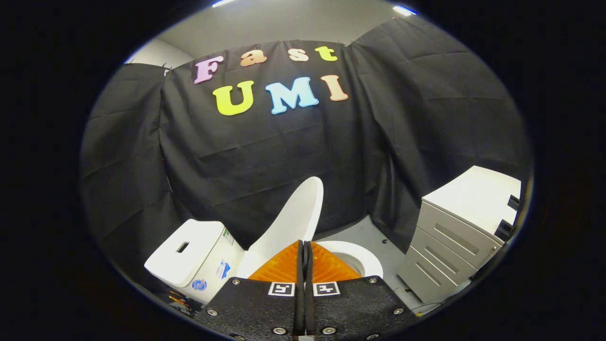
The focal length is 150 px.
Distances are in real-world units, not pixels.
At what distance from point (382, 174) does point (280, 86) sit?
3.874ft

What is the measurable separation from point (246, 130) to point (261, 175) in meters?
0.40

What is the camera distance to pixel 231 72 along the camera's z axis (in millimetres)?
903

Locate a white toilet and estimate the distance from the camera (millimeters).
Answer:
[208, 265], 279 millimeters

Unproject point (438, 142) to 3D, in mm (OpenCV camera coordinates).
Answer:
(784, -239, 664)

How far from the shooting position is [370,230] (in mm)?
1121

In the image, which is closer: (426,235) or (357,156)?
(426,235)

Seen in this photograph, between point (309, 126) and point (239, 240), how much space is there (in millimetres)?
1176

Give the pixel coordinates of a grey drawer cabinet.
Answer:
(457, 237)

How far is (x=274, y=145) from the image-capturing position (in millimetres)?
1083

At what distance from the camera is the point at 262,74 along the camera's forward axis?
981 mm

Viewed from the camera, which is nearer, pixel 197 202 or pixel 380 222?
pixel 197 202

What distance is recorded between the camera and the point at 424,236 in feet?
1.25

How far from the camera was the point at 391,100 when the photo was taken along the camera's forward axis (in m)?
0.89

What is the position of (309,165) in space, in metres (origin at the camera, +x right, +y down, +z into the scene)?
(0.016, -0.102, 1.158)

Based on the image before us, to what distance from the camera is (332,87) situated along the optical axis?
1.10m

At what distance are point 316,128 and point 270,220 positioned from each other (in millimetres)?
883

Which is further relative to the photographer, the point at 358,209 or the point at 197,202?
the point at 358,209

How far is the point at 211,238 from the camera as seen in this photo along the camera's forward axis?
36.3cm
